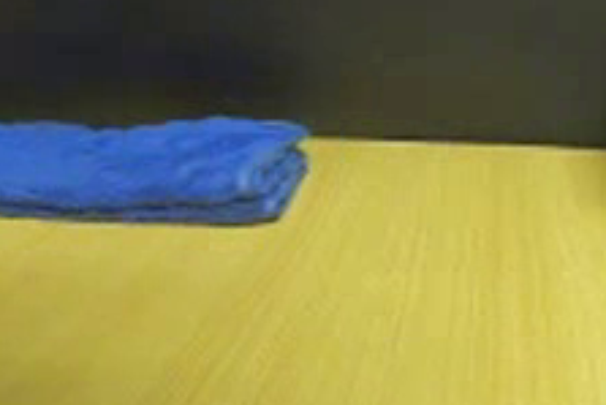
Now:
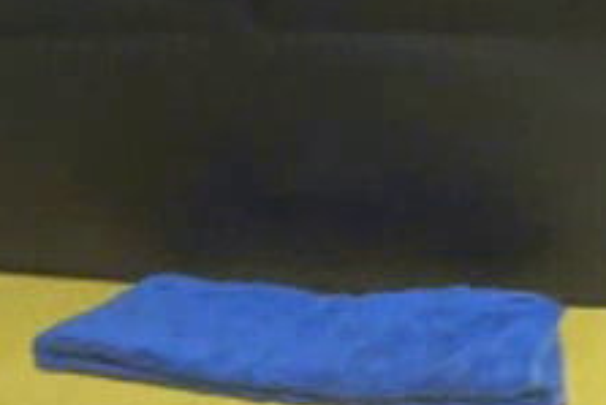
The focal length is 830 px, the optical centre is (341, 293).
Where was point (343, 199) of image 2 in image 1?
[96, 43]
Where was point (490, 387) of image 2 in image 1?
[203, 193]
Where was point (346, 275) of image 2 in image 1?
[105, 114]
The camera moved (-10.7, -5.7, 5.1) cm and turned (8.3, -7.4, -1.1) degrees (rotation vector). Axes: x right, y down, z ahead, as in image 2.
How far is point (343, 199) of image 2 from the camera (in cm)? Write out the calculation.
In image 1: (96, 43)
Lens distortion: too large to triangulate
Depth by eye ≈ 58.0 cm
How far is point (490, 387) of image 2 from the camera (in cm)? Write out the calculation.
In image 1: (203, 193)
Lens distortion: too large to triangulate
Depth by eye ≈ 45.9 cm
